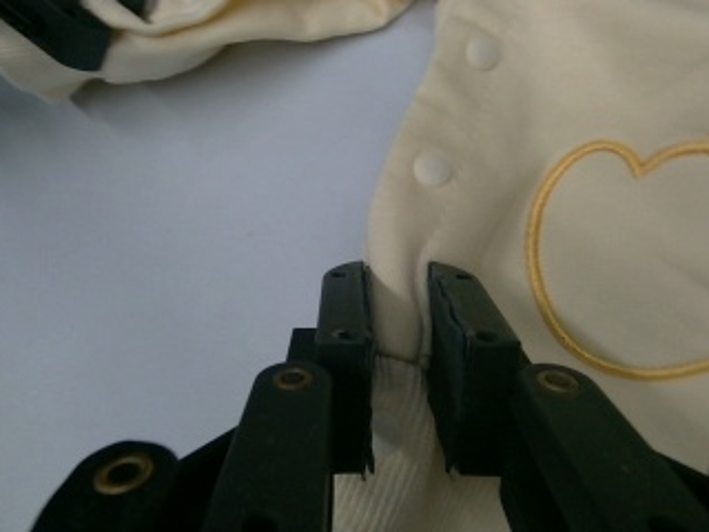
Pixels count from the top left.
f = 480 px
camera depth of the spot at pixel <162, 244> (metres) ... 0.18
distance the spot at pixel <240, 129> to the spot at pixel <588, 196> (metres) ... 0.13
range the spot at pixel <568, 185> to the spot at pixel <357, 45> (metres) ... 0.11
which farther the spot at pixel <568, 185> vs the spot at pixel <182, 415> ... spot at pixel <182, 415>
